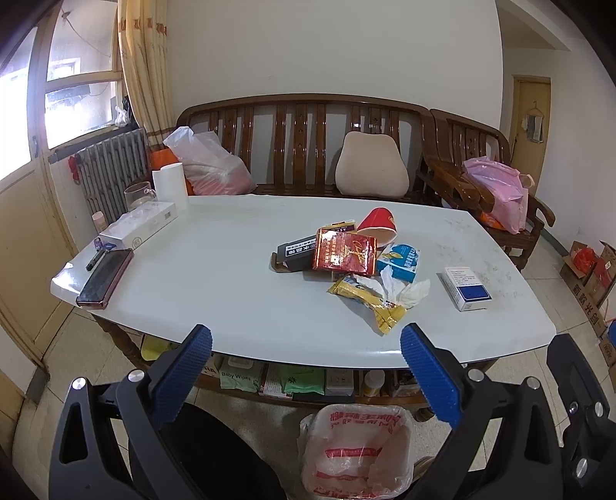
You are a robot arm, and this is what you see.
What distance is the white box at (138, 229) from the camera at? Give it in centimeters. 42.8cm.
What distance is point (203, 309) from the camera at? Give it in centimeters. 30.4cm.
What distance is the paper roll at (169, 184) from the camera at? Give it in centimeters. 51.9cm.
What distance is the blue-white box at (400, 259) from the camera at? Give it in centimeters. 33.6cm.
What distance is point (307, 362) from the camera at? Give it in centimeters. 25.2cm.
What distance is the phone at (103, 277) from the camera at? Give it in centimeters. 32.6cm.
